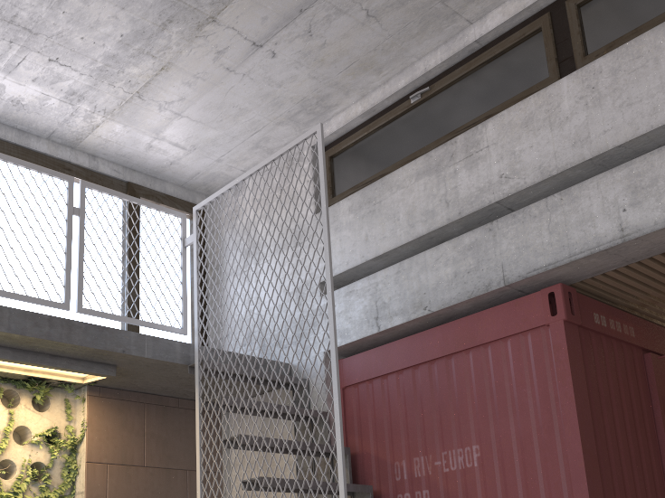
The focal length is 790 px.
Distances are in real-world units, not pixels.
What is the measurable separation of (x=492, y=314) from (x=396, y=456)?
1.17 metres

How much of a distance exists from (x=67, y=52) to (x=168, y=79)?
2.34 feet

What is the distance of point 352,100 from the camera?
6319 mm

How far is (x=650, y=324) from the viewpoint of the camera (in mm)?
5482

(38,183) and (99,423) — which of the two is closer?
(99,423)

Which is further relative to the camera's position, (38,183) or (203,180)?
(203,180)

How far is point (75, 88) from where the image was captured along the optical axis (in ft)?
19.4

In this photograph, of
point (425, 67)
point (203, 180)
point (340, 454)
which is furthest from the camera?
point (203, 180)

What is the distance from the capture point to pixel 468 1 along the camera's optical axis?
17.8ft

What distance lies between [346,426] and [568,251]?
206cm

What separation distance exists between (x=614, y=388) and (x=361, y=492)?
1730mm

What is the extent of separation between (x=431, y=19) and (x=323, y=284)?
199 cm

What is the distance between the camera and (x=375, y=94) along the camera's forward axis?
6186 millimetres

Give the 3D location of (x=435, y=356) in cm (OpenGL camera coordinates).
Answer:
(68, -71, -524)

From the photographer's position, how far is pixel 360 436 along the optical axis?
557 cm

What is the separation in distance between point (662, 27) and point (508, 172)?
3.63ft

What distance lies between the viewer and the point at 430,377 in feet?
17.2

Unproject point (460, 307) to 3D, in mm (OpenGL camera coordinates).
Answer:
(824, -385, -5179)

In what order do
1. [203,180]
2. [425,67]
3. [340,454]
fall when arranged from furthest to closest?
[203,180]
[425,67]
[340,454]

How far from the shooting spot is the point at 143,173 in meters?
7.05

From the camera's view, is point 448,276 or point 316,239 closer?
point 448,276

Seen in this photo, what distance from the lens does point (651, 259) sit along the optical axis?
15.4 feet

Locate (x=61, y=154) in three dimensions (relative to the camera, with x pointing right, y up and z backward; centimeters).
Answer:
(-219, 76, -651)
